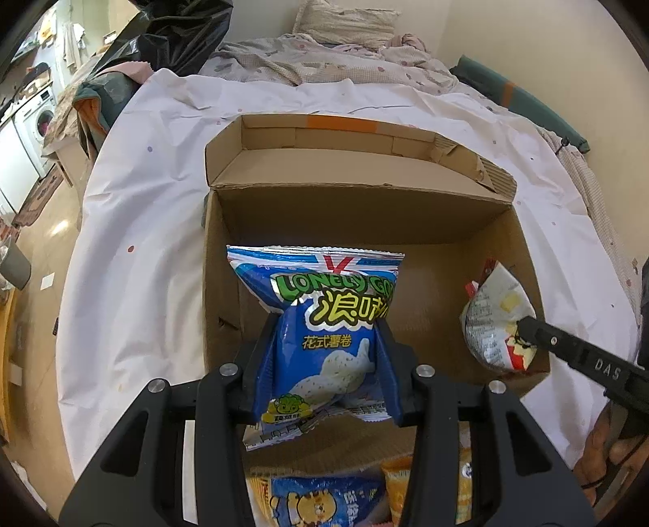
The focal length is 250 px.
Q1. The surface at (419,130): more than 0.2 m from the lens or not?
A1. Yes.

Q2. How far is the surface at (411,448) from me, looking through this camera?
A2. 0.117 m.

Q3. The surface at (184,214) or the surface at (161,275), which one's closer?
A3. The surface at (161,275).

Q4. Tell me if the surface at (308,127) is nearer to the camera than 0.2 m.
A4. No.

